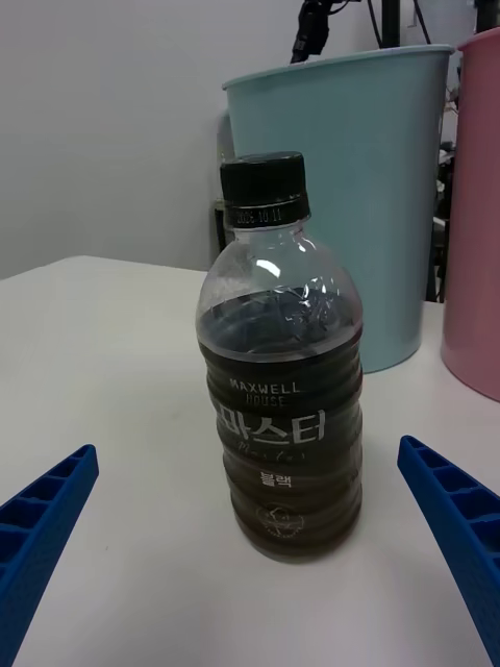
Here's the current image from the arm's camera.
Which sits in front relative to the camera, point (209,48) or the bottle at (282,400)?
The bottle at (282,400), by the look of it.
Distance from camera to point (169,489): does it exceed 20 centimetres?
Yes
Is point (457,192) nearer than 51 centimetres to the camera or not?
Yes
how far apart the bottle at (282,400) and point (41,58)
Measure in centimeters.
Just about 143.1 centimetres.
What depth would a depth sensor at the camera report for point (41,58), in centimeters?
It's 115.8 centimetres away.
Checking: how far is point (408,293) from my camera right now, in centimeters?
It's roughly 31.5 centimetres from the lens.
